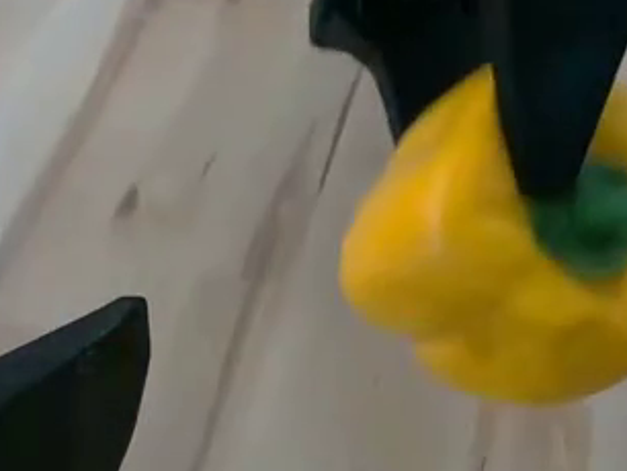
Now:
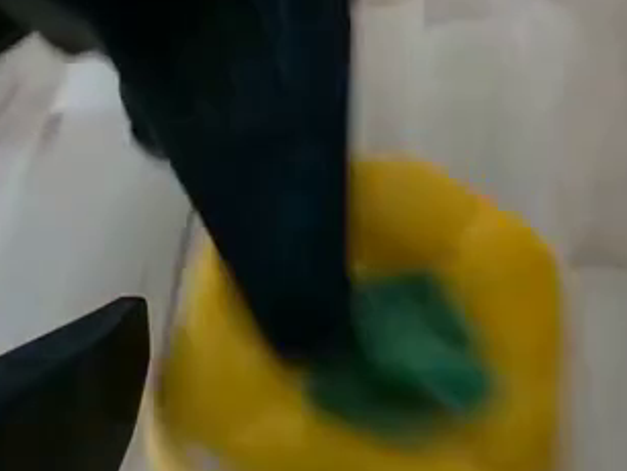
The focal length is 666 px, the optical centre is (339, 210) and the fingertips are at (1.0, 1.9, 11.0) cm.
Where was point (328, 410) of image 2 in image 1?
[544, 246]
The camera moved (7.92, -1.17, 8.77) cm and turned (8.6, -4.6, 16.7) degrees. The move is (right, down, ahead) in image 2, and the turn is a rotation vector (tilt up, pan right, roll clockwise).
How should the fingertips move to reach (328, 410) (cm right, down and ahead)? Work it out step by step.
Match in image 1: (544, 246)
Lens distortion: small
Without the rotation = (544, 246) rotated by (-8.6, 4.6, -16.7) degrees = (623, 277)
Parallax in x = 623 - 328 = 295 px
Pixels from centre = 623 - 339 = 284 px
Depth = (focal length * move right - pixels from centre * move ahead) / parallax = (666 * 7.92 - 284 * 8.77) / 295 = (5274.72 - 2490.68) / 295 = 2784.04 / 295 = 9.4 cm
Right of the camera = (x - centre x) * depth / focal length = (328 - 339) * 9.4 / 666 = -0.2 cm
Down from the camera = (y - centre y) * depth / focal length = (410 - 210) * 9.4 / 666 = 2.8 cm
Offset = (right, down, depth) - fingertips = (-0.2, 2.8, 9.4) - (1.0, 1.9, 11.0) = (-1.2, 0.9, -1.6) cm
Is that point where the fingertips would close? yes
